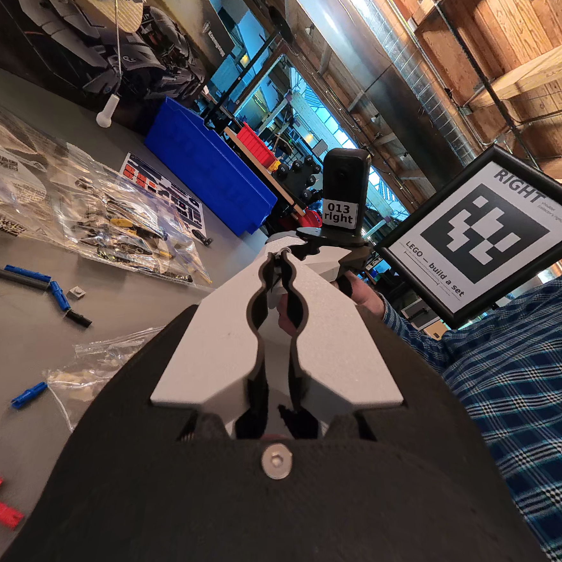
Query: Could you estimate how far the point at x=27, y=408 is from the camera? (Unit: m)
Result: 0.133 m
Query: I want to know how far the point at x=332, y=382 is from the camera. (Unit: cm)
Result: 6.8 cm
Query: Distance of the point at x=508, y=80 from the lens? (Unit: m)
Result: 2.846 m
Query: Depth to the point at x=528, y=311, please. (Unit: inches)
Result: 13.1 in
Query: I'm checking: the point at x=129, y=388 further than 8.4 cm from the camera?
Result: nope
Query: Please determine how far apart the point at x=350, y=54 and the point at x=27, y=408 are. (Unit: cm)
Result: 482.4 cm
